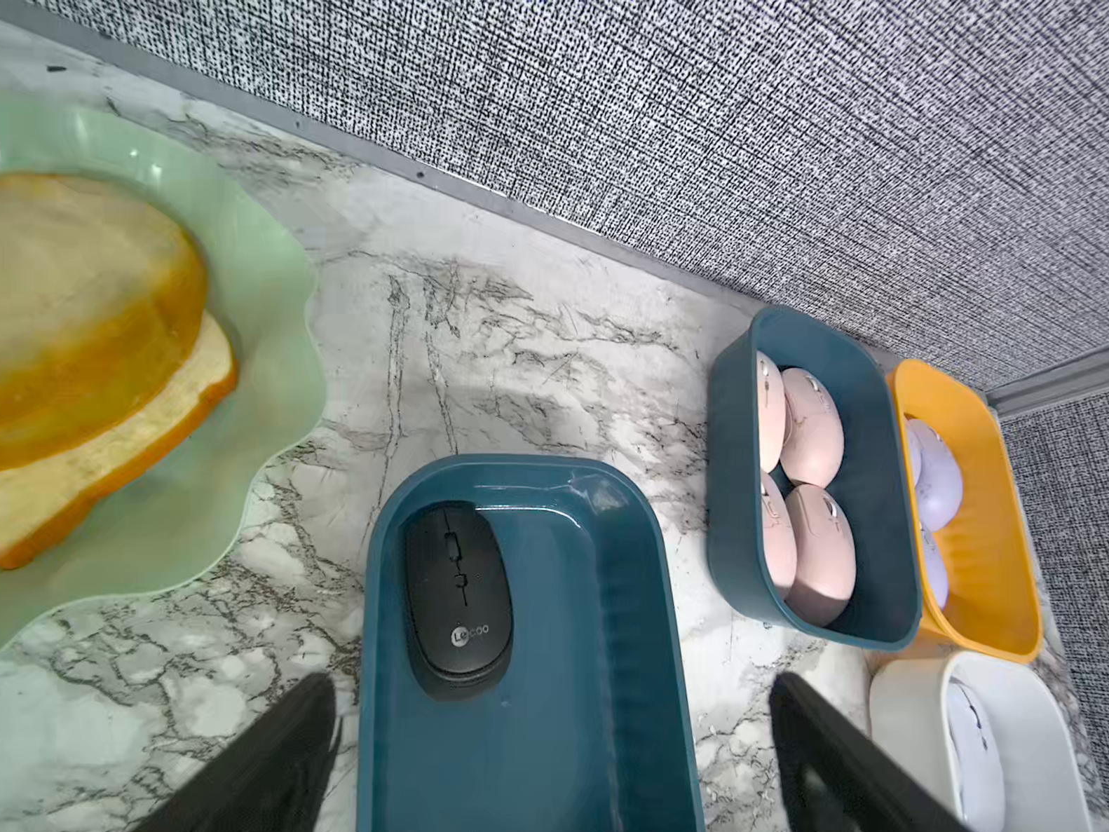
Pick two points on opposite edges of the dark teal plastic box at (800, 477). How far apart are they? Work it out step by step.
Actual span ≈ 16.6 cm
Opposite edges: (707, 477), (907, 479)
Apparent span = √((907 - 707)² + (479 - 477)²) = 200 px
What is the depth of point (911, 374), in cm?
43.6
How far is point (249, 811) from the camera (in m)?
0.070
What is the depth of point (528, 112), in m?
0.354
